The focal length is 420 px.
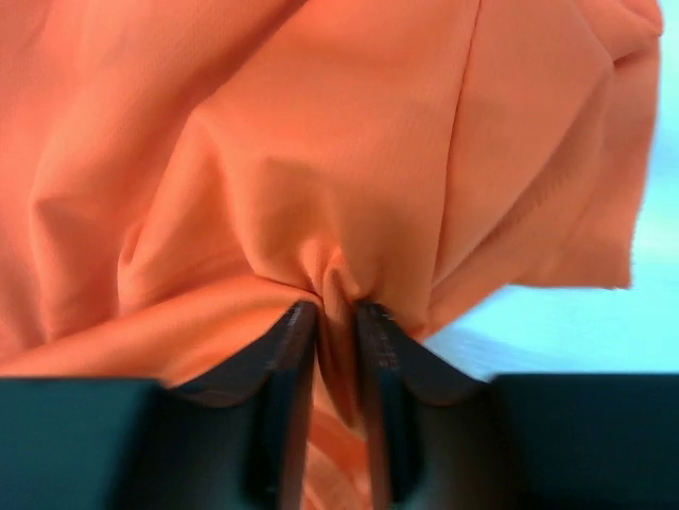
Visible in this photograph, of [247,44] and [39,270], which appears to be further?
[39,270]

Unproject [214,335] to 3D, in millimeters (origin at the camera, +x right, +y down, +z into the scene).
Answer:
(-44, 29, 150)

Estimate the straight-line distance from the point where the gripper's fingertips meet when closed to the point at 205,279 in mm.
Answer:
51

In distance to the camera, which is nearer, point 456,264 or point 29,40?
point 456,264

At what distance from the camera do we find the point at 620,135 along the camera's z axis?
0.455 ft

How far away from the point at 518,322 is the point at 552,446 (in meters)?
0.129

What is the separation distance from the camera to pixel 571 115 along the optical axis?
13.2cm

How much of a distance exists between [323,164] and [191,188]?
5.0 centimetres

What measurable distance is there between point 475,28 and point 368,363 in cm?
10.7

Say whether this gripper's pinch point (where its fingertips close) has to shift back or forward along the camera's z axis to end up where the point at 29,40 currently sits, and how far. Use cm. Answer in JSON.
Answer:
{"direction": "forward", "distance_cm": 2.6}

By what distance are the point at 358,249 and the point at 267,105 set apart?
0.185 ft

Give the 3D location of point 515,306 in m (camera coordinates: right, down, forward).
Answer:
(0.067, 0.020, 0.155)

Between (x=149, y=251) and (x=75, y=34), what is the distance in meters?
0.095

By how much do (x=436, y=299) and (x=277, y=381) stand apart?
0.084 m

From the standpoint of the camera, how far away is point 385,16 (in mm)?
131

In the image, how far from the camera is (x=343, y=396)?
0.456ft

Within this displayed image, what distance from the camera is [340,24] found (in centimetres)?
13.6

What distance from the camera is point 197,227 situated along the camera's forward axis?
5.92 inches

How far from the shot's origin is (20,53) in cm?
17.6

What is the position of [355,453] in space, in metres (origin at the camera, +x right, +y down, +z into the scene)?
(0.007, 0.072, 0.150)

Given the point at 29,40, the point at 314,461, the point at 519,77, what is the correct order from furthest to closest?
the point at 29,40, the point at 314,461, the point at 519,77

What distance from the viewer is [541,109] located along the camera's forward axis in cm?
13.2

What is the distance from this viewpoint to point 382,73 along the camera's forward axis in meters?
0.132

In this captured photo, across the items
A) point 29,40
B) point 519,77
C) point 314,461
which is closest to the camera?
point 519,77

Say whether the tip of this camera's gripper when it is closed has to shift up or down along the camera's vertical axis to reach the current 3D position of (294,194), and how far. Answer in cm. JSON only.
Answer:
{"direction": "up", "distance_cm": 3.9}

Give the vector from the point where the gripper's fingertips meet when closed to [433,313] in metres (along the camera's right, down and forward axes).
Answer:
(0.035, 0.001, 0.001)
